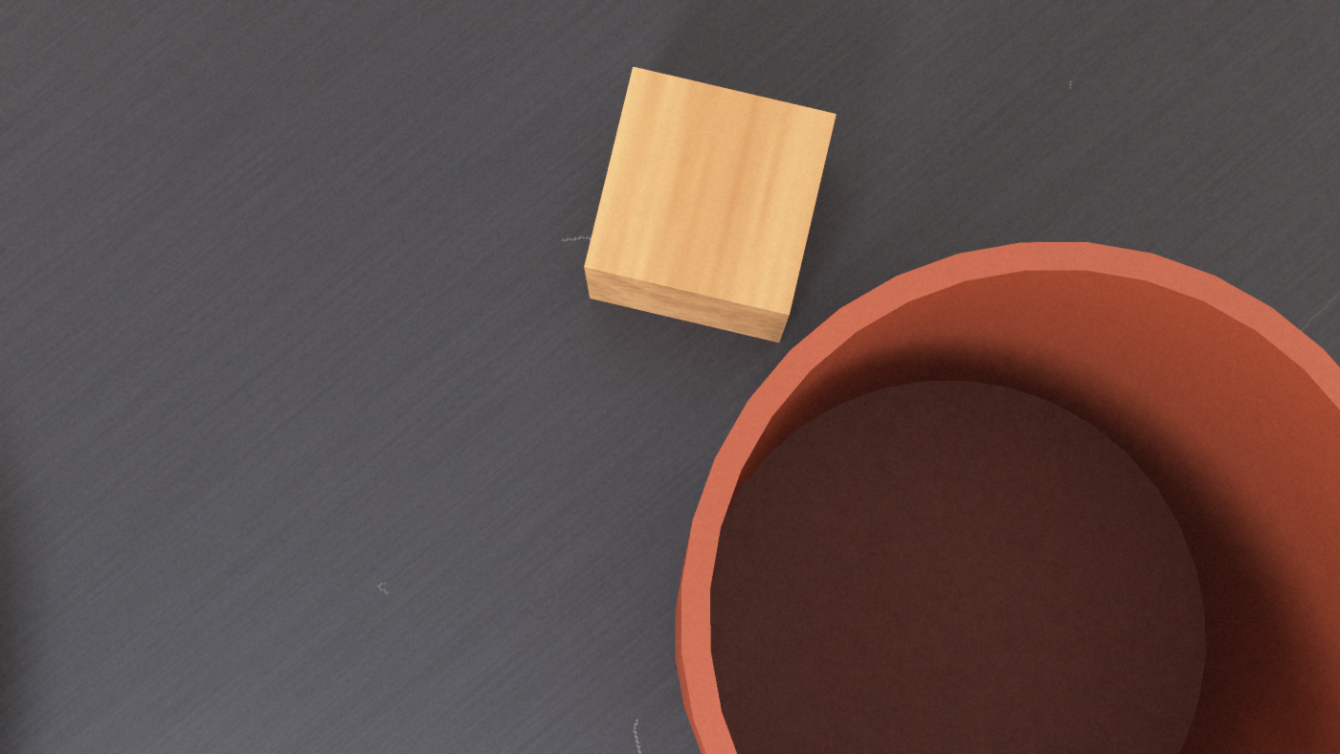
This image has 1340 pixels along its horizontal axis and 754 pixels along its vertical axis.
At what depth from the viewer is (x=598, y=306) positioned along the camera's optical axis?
368 millimetres

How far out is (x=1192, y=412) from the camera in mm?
313

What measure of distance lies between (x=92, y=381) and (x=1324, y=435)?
0.18 meters

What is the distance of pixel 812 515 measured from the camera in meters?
0.36

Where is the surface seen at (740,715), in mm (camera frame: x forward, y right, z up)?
(357, 10, -48)

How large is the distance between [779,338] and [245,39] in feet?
0.30

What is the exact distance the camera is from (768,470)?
1.185ft

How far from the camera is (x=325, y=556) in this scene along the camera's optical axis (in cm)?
36.4

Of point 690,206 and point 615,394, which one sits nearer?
point 690,206

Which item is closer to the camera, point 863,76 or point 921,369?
point 921,369

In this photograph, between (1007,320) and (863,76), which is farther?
(863,76)

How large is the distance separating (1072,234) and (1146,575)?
5.1 centimetres

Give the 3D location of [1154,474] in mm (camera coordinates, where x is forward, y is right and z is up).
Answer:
(356, 69, -14)

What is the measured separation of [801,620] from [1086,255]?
0.11 meters

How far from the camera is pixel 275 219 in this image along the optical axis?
0.37 meters

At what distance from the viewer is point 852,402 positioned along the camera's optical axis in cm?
36.2

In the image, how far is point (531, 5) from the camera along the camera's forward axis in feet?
1.23
